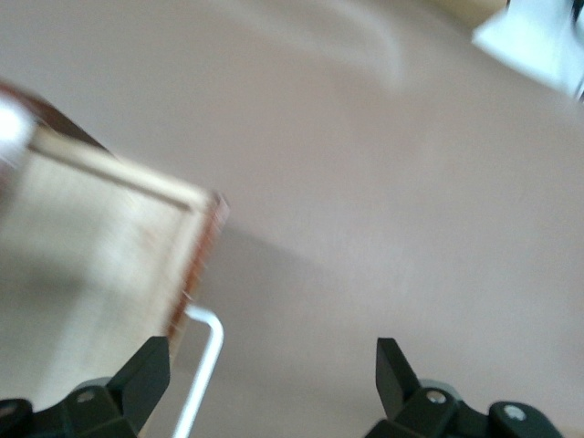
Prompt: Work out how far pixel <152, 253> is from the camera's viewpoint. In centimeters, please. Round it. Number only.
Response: 23

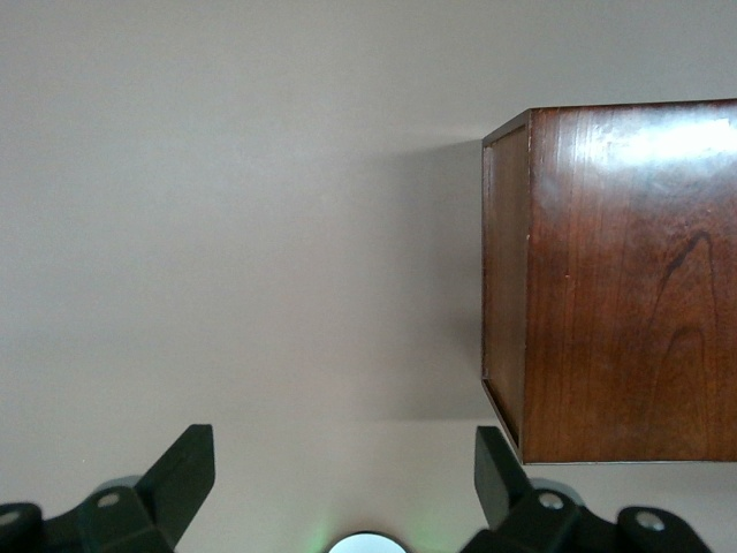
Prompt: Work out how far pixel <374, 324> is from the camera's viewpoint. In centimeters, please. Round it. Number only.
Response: 65

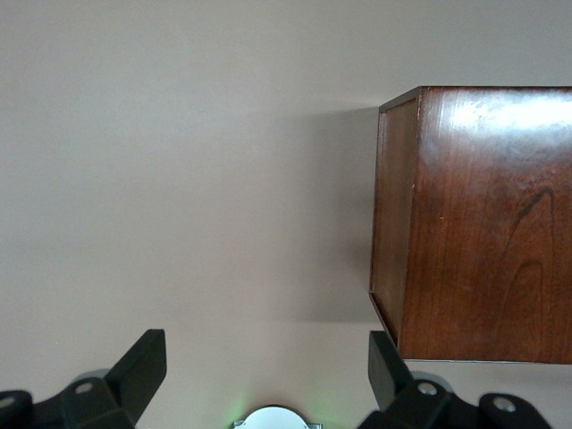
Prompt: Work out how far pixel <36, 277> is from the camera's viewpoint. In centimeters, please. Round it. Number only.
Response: 68

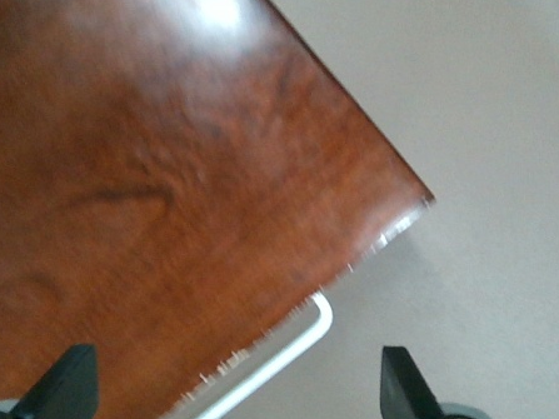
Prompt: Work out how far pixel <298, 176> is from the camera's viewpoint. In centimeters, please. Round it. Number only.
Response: 27

